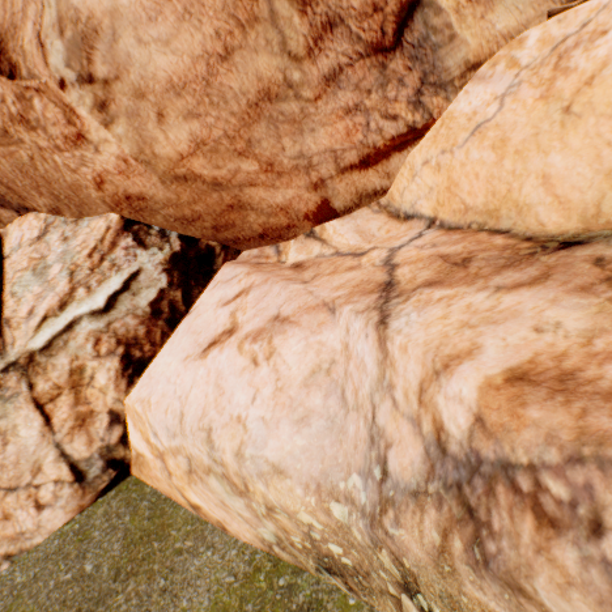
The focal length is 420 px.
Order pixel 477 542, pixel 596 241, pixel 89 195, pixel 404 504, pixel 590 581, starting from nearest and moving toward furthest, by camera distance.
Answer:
pixel 590 581, pixel 477 542, pixel 404 504, pixel 596 241, pixel 89 195

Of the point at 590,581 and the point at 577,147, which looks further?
the point at 577,147

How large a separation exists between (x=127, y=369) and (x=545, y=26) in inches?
307

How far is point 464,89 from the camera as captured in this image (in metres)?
6.20

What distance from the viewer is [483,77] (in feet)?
19.5

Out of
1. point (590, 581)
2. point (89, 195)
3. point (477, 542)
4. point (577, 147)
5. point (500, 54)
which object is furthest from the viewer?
point (89, 195)

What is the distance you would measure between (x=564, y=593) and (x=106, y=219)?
7.43 meters

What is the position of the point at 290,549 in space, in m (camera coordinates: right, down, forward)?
(-0.15, 2.67, 4.85)

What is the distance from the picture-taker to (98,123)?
19.4 feet

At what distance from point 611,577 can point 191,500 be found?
5.32 m

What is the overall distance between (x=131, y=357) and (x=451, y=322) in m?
5.17

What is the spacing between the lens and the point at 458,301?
383 centimetres

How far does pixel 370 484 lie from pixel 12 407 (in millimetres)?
5577

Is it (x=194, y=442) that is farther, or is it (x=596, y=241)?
(x=194, y=442)

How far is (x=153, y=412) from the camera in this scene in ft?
20.3

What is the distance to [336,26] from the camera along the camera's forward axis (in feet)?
17.6

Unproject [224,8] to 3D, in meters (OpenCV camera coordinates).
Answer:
(-1.01, -3.73, 5.04)

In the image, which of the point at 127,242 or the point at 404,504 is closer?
the point at 404,504

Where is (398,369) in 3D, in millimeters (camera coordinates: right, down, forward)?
(800, 532, 3599)

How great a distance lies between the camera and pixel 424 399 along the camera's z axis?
10.4 ft

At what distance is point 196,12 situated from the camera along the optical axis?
505 cm

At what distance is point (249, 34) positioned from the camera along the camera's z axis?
5.23 metres

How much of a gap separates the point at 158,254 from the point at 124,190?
46.1 inches
